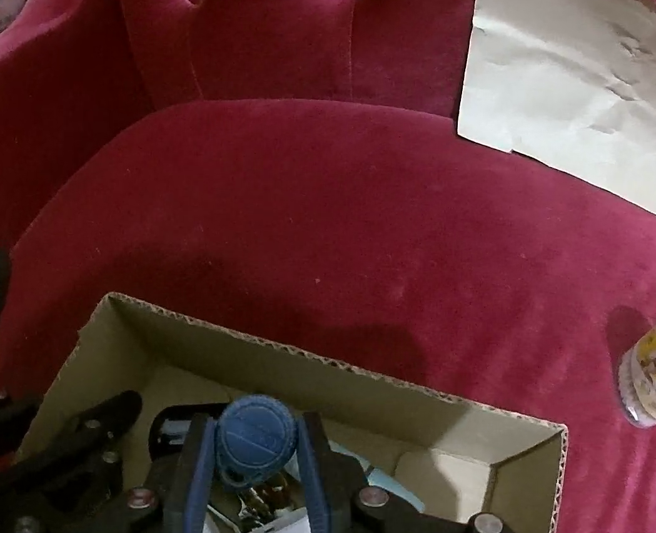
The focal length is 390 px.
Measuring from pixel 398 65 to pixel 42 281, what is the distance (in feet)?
1.28

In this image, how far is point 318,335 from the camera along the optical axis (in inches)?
8.55

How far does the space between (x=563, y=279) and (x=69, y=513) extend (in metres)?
0.30

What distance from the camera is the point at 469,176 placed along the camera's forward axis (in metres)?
0.30

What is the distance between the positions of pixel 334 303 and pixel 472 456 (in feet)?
0.39

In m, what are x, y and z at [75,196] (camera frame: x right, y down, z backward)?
(-0.243, -0.079, -0.317)

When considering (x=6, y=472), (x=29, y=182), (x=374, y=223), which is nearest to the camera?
(x=6, y=472)

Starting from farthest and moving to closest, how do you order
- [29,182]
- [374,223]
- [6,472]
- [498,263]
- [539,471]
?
1. [29,182]
2. [374,223]
3. [498,263]
4. [539,471]
5. [6,472]

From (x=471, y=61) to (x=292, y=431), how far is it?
0.35 m

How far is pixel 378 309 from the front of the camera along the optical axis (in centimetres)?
22.7

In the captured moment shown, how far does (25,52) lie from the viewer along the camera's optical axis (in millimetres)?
257

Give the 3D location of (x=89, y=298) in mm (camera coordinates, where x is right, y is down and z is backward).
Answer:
(-169, 19, -236)

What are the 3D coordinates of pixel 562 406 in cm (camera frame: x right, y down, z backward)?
(14.3, 7.3, -18.6)

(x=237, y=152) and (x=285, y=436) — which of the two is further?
(x=237, y=152)

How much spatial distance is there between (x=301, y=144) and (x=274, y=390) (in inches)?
9.15

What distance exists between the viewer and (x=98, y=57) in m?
0.35

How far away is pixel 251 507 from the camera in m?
0.15

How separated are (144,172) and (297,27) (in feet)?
0.73

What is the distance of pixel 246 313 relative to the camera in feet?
0.74

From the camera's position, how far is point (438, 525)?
2.72 inches

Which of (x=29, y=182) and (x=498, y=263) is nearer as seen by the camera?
(x=498, y=263)

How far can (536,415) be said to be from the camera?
184 millimetres
